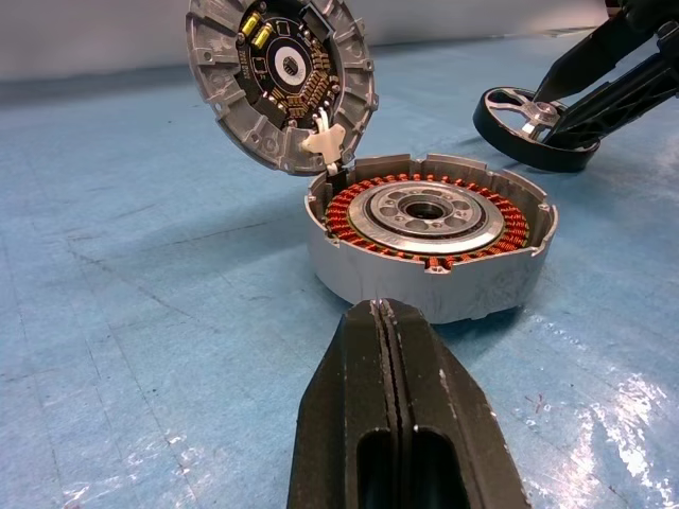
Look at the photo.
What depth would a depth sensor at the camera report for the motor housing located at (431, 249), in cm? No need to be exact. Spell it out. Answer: Fourteen centimetres
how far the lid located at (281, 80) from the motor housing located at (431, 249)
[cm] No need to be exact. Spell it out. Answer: Nine centimetres
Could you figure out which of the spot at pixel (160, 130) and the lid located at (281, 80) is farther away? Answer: The spot at pixel (160, 130)
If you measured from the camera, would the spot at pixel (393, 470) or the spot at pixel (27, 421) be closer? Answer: The spot at pixel (393, 470)
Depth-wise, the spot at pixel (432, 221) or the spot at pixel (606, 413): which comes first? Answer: The spot at pixel (606, 413)
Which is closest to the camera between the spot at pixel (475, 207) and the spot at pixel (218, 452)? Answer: The spot at pixel (218, 452)
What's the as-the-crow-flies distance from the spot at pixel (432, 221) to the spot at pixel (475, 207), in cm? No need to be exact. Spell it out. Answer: Two centimetres
